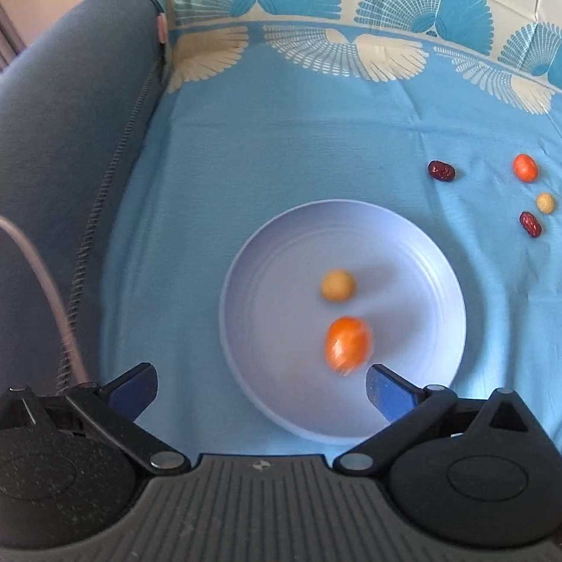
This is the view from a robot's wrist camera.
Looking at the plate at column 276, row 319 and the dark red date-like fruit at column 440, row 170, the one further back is the dark red date-like fruit.
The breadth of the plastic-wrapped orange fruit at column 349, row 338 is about 0.034 m.
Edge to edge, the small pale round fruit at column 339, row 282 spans 0.028 m.
